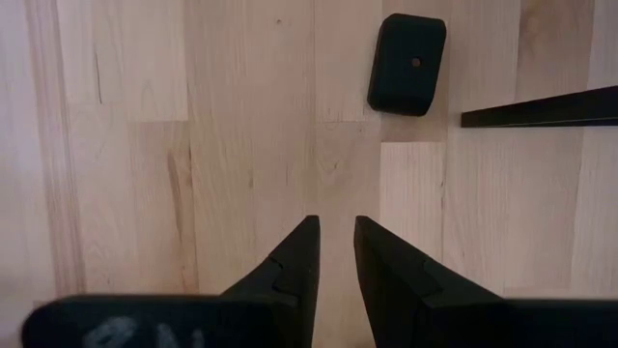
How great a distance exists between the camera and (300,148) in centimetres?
23.1

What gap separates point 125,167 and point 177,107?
0.207 ft

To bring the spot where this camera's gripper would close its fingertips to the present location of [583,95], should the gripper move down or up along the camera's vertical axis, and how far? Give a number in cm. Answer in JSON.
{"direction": "up", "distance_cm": 5.0}

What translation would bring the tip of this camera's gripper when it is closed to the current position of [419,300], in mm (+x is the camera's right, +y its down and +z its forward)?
(9, 4, -55)

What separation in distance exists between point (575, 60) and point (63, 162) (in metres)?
0.388

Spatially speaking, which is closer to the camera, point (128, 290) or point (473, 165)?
point (473, 165)

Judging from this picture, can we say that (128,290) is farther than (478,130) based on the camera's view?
Yes

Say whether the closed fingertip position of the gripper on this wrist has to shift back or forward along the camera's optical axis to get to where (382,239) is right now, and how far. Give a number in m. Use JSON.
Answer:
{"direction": "back", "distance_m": 0.029}

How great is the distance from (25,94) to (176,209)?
0.472 feet

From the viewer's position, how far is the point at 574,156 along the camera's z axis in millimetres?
225

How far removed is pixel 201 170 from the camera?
23.6 centimetres

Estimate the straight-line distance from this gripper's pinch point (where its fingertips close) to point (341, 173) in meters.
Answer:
0.126

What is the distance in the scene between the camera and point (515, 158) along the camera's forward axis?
0.227 m

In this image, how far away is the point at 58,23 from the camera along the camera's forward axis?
226mm

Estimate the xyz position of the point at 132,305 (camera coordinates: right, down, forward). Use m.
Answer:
(-0.018, 0.014, 0.032)

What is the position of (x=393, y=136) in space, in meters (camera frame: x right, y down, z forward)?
(0.063, -0.027, 0.228)

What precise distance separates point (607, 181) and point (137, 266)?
1.205ft

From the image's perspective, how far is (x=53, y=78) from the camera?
23.2 cm

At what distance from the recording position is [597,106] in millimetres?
114

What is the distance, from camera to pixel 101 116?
0.234 m

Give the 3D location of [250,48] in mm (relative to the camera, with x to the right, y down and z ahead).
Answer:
(-41, -90, 223)

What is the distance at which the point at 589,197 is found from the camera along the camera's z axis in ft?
0.750

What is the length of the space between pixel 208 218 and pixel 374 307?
0.614ft

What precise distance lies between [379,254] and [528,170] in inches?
8.44

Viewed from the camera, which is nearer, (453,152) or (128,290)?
(453,152)
